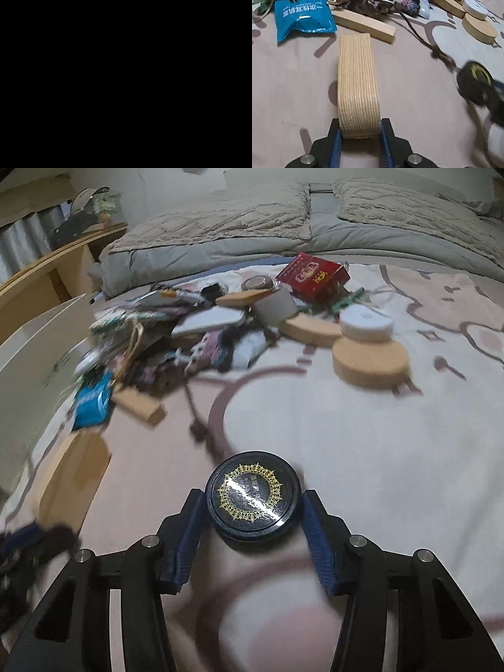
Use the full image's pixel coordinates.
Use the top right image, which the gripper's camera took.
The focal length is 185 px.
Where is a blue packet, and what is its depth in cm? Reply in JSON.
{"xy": [303, 13], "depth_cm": 18.3}
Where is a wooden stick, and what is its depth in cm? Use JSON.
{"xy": [363, 24], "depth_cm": 19.6}
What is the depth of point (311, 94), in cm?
14.5
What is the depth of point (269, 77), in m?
0.148
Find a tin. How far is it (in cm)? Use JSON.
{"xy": [475, 82], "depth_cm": 14.8}
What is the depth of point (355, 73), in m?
0.116
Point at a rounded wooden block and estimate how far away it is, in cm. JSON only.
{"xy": [358, 82], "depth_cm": 11.2}
